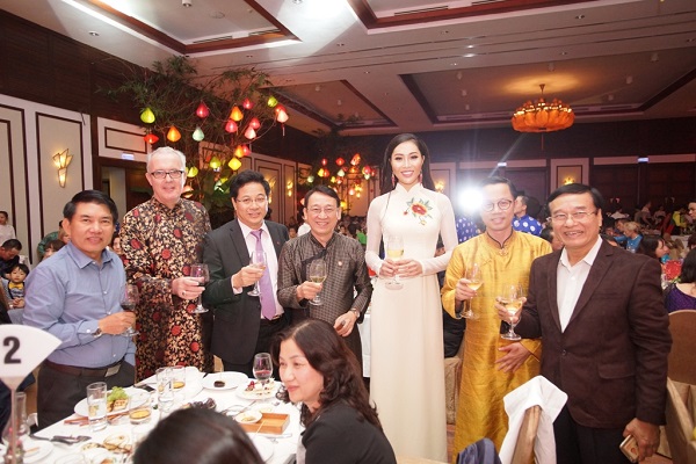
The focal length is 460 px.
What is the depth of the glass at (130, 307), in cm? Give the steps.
Opposite edges: (129, 282), (129, 336)
Physical size ≈ 20.4 cm
Size in the image = 336 - 282 = 54 px
Distance from the camera = focal length · physical size / size in the image = 460 · 20.4 / 54 = 173.8 cm
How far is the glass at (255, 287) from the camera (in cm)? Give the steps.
Opposite edges: (262, 250), (257, 296)
Physical size ≈ 19.6 cm
Size in the image = √((262 - 257)² + (296 - 250)²) = 46 px
Distance from the camera = focal length · physical size / size in the image = 460 · 19.6 / 46 = 196.0 cm
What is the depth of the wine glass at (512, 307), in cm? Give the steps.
Opposite edges: (511, 284), (508, 340)
Physical size ≈ 19.6 cm
Size in the image = √((511 - 508)² + (340 - 284)²) = 56 px
Distance from the camera = focal length · physical size / size in the image = 460 · 19.6 / 56 = 161.0 cm
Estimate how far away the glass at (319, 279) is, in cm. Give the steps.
Opposite edges: (316, 258), (318, 305)
Physical size ≈ 19.7 cm
Size in the image = √((318 - 316)² + (305 - 258)²) = 47 px
Distance from the camera = focal length · physical size / size in the image = 460 · 19.7 / 47 = 192.8 cm
